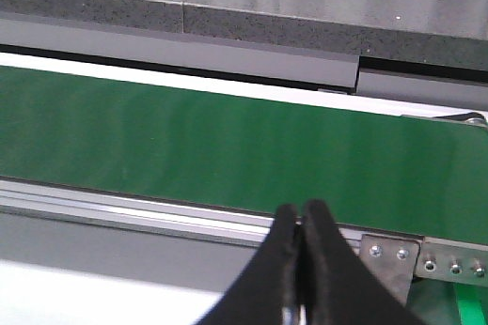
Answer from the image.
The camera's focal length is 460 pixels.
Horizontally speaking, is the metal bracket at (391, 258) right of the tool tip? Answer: yes
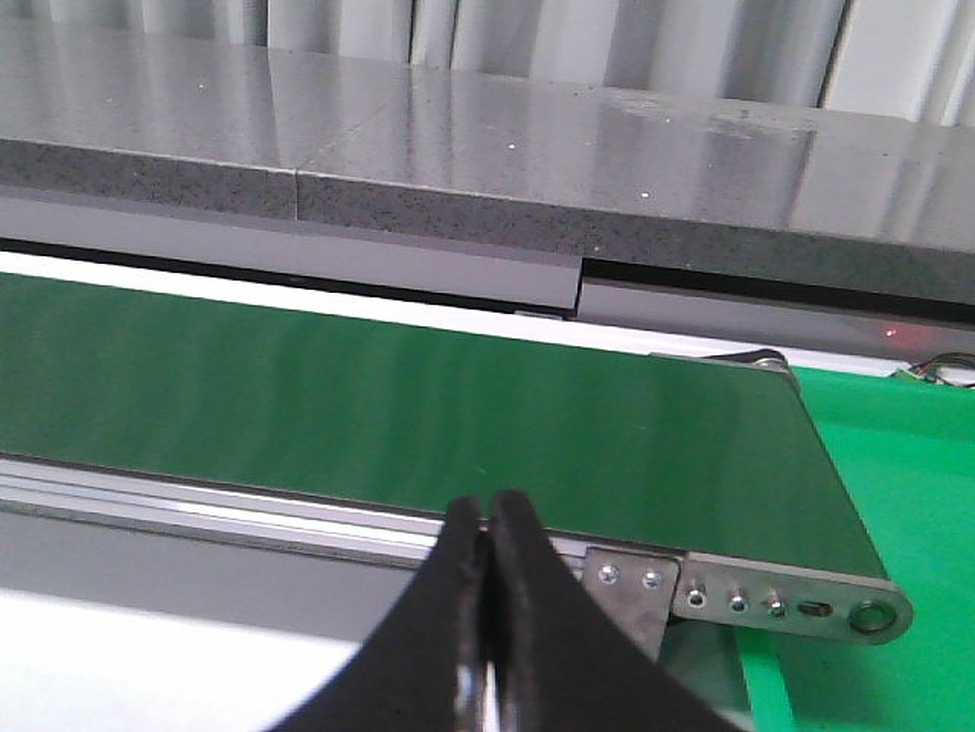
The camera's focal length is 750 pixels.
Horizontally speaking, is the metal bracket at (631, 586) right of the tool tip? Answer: yes
